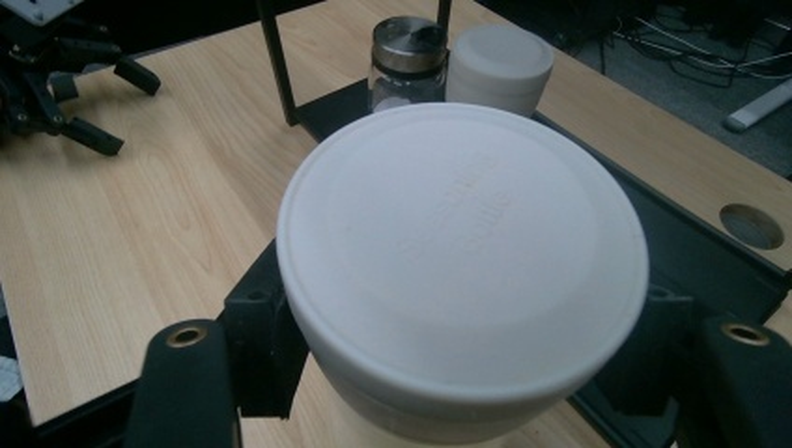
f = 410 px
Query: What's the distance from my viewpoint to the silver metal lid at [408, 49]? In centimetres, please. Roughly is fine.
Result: Roughly 26 centimetres.
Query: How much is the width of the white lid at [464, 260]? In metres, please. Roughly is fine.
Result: Roughly 0.06 metres.
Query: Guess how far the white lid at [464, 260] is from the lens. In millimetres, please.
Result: Roughly 69 millimetres.
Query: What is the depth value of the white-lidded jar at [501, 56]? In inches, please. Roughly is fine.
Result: Roughly 8 inches.
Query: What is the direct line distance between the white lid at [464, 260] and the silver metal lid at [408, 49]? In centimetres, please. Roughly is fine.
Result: Roughly 23 centimetres.
